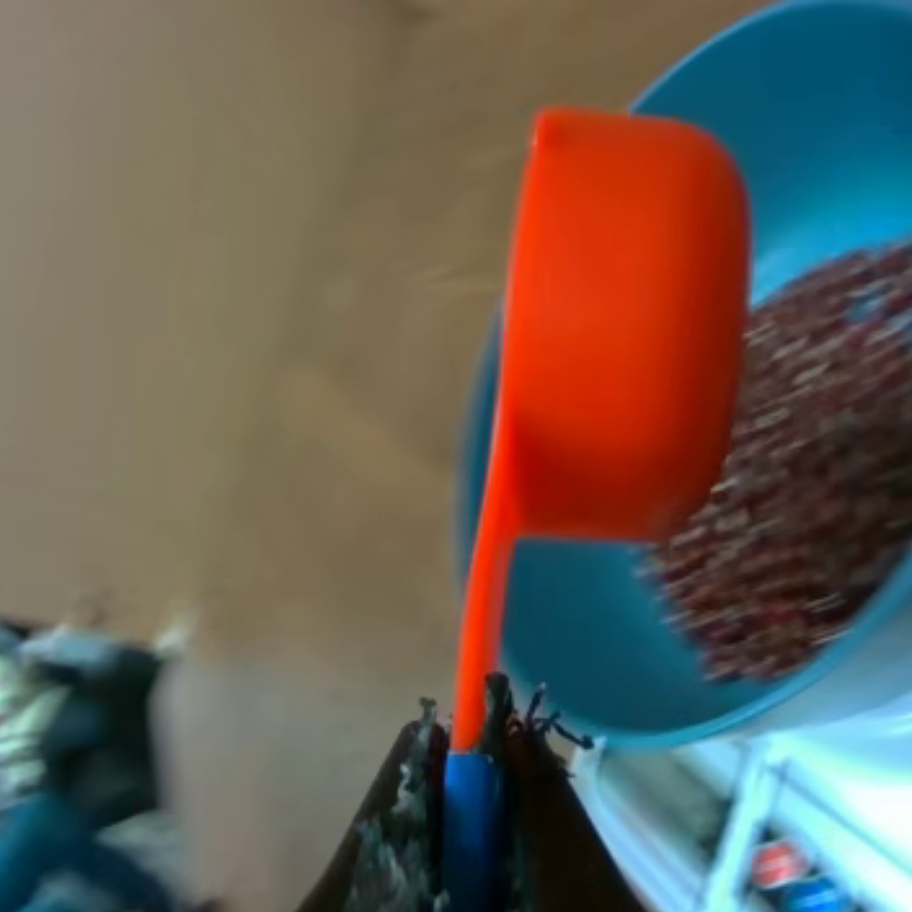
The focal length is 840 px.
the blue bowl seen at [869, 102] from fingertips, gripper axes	Right 8.5 cm; up 6.7 cm; forward 13.8 cm.
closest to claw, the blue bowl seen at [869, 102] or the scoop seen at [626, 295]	The scoop.
